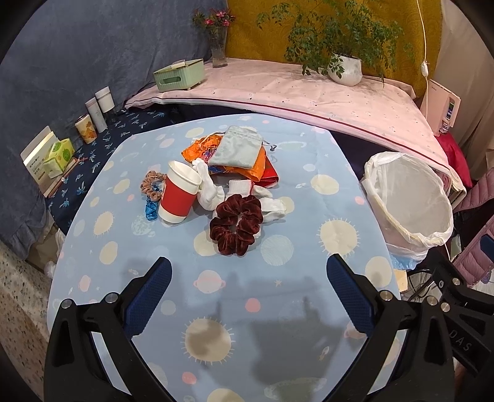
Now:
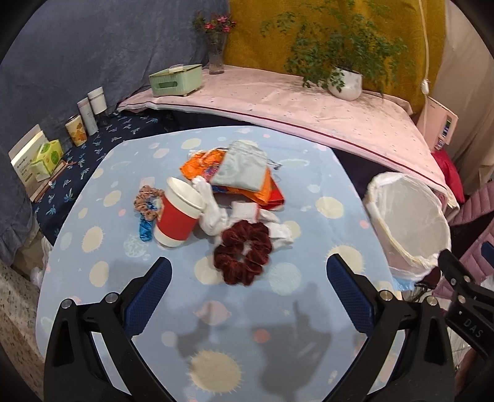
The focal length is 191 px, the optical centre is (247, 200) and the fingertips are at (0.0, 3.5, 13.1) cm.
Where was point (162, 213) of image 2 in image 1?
[165, 192]
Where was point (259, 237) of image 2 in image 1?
[250, 208]
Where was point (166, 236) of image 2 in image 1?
[169, 213]
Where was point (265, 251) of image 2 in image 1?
[255, 221]
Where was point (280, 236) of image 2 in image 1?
[273, 209]
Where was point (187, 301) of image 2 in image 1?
[186, 272]
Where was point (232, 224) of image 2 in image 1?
[227, 198]
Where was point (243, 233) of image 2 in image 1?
[236, 206]
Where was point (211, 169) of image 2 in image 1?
[210, 152]
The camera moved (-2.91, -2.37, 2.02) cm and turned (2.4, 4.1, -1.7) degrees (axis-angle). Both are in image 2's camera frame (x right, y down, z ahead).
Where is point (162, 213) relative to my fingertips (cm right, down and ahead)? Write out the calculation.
In image 1: (165, 192)
Lens distortion: too large to triangulate
Estimated depth ≈ 24.8 cm
Right of the camera ≈ -11.9 cm
Down from the camera ≈ 1.8 cm
From the fingertips = (right, down, depth) - fingertips = (-11.9, 1.8, 24.8) - (0.0, 3.5, 13.1) = (-11.9, -1.7, 11.7) cm
Between the fingers? no
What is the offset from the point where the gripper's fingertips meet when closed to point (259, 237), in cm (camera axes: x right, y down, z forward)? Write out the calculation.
In image 1: (250, 208)
Lens distortion: small
Corrected for the turn = (250, 208) rotated by (-2.4, -4.1, 1.7) degrees = (236, 216)
Disparity in x = 236 - 259 = -23 px
Pixels from centre = 236 - 247 = -11 px
Depth = (focal length × move right - pixels from centre × move ahead) / disparity = (191 × (-2.91) - (-11) × 2.02) / (-23) = (-555.81 - (-22.22)) / (-23) = -533.59 / (-23) = 23.2 cm
Right of the camera = (x - centre x) × depth / focal length = (259 - 247) × 23.2 / 191 = 1.5 cm
Down from the camera = (y - centre y) × depth / focal length = (237 - 200) × 23.2 / 191 = 4.5 cm
From the fingertips = (right, down, depth) - fingertips = (1.5, 4.5, 23.2) - (0.0, 3.5, 13.1) = (1.5, 1.0, 10.1) cm
Between the fingers? no
